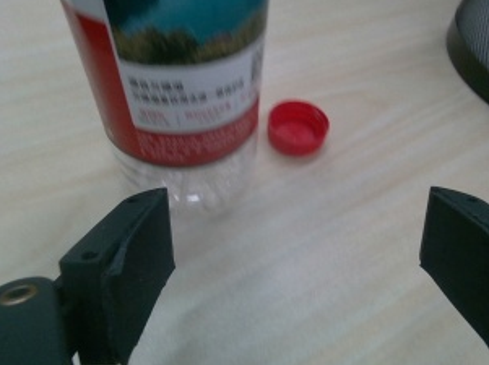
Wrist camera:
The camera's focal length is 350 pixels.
Imagine showing someone this image flipped left-to-right; which object would they see farther right, the bottle @ (x=171, y=44) or the red cap @ (x=298, y=122)?
Answer: the bottle
If I put my fingers on the left side of the bottle @ (x=171, y=44), from the camera's view, are they between the bottle @ (x=171, y=44) and the red cap @ (x=298, y=122)?
Answer: no
